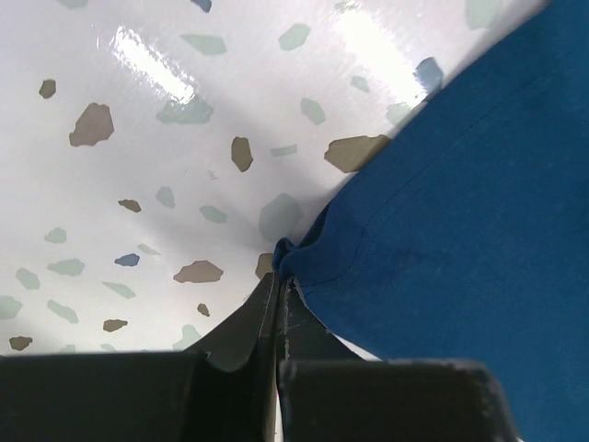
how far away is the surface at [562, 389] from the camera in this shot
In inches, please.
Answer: 8.6 in
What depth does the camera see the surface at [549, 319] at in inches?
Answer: 7.6 in
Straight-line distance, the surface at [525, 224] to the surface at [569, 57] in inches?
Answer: 2.7 in
